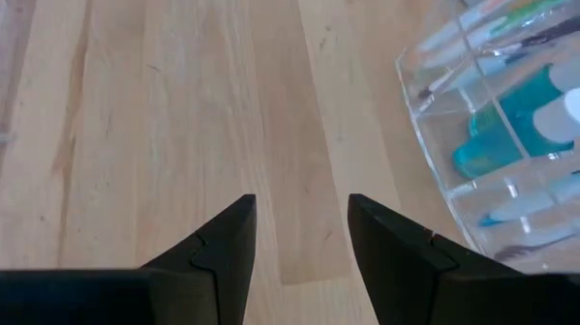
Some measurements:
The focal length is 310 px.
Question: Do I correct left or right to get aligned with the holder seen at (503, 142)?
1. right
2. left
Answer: 1. right

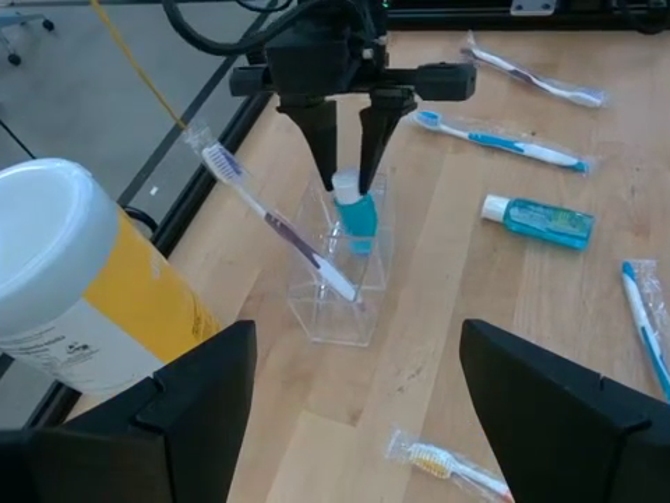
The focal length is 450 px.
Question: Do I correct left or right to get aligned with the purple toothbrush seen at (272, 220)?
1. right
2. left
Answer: 2. left

